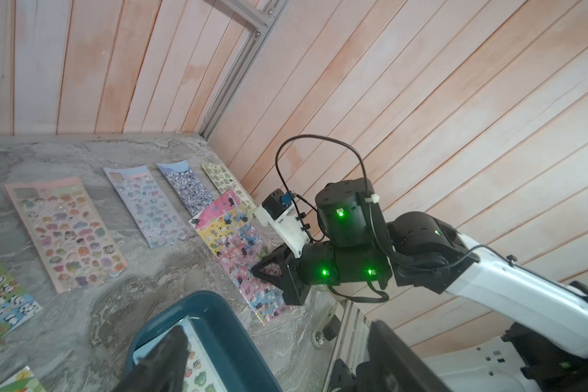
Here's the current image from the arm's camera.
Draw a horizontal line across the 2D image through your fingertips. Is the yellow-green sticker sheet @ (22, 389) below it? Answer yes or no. yes
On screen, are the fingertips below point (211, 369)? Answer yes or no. no
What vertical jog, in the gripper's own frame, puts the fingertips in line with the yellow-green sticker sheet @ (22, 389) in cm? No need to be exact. 20 cm down
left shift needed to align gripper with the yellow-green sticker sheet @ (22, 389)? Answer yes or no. yes
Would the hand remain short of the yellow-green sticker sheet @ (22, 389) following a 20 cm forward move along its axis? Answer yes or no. no
